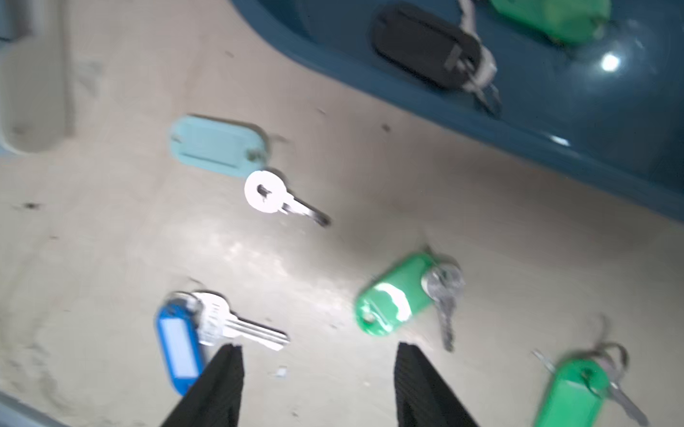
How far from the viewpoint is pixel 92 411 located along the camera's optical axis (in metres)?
0.18

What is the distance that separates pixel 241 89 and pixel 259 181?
0.04 meters

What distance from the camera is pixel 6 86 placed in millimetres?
119

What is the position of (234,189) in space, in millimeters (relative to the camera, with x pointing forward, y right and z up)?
(155, -53, 12)

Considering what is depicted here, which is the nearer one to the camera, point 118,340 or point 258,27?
point 258,27

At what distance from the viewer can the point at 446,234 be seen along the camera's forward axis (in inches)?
6.16

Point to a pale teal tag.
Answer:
[218, 145]

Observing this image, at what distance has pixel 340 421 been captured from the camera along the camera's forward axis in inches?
6.91

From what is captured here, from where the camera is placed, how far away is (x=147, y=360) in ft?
0.57

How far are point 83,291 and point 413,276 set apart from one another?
17.2cm

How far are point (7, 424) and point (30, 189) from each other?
13.0 centimetres

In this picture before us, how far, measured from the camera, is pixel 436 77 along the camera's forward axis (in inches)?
5.38

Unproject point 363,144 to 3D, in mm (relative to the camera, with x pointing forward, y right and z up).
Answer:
(150, 10, 31)

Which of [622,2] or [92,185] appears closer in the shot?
[622,2]

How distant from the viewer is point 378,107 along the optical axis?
0.15m

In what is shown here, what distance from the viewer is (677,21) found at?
137 millimetres

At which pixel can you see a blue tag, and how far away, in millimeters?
[179,347], 166 millimeters

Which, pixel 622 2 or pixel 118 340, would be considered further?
pixel 118 340

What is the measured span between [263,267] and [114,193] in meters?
0.08
